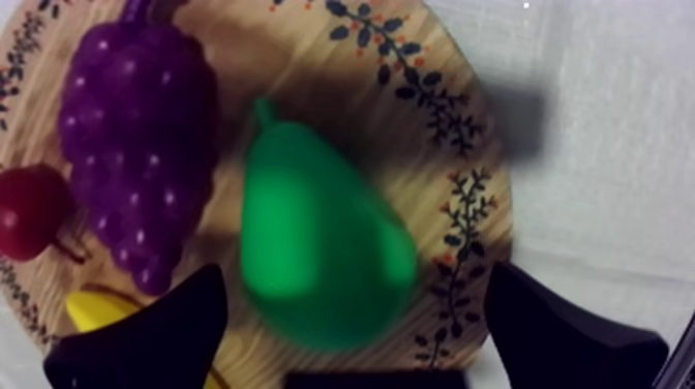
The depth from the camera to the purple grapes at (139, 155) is 12.8 cm.
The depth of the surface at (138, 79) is 11.8 cm.
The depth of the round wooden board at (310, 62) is 15.9 cm.
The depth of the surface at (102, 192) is 13.2 cm.
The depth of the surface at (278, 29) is 15.5 cm.
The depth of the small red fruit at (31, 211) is 15.6 cm.
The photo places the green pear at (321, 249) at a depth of 12.2 cm.
